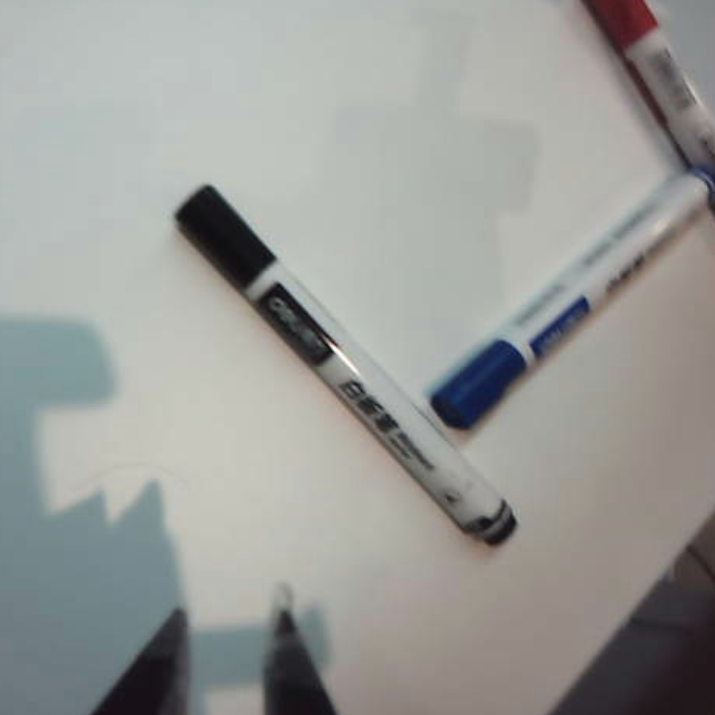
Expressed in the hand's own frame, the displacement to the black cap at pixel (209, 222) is nineteen millimetres left, thirteen millimetres up and one hundred thirty-seven millimetres forward.
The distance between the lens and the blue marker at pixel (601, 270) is two hundred forty-three millimetres.
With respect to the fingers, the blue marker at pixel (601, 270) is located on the right.
